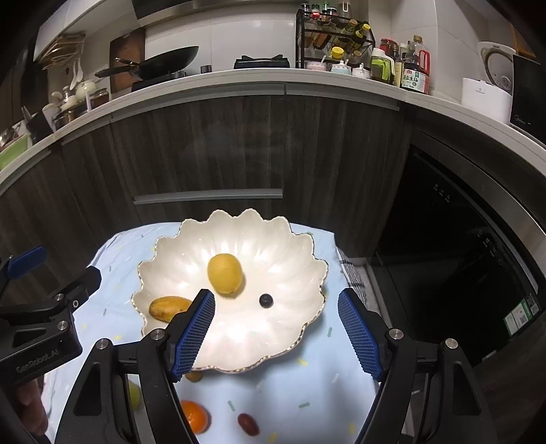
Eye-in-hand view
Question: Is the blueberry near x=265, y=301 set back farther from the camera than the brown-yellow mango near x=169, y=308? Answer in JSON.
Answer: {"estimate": true}

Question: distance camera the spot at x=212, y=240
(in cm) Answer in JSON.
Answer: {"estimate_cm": 37.9}

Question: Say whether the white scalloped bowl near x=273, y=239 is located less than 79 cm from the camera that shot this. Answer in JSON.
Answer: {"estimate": true}

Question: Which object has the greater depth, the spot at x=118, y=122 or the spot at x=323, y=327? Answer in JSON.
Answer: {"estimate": "spot at x=118, y=122"}

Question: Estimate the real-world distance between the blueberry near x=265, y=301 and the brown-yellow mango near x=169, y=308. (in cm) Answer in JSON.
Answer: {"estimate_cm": 14.0}

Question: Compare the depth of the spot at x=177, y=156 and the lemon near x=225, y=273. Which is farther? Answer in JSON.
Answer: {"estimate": "spot at x=177, y=156"}

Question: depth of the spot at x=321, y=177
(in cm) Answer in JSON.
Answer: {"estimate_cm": 65.6}

